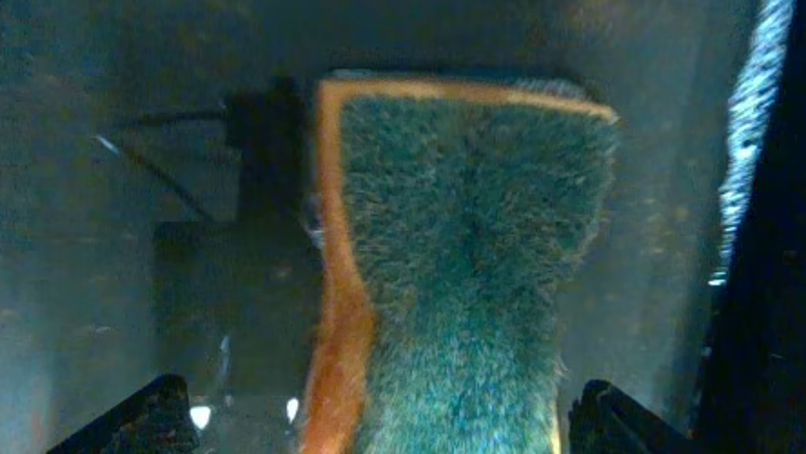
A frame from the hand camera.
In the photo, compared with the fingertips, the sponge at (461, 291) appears higher.
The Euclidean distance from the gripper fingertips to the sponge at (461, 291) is 2.5 cm.
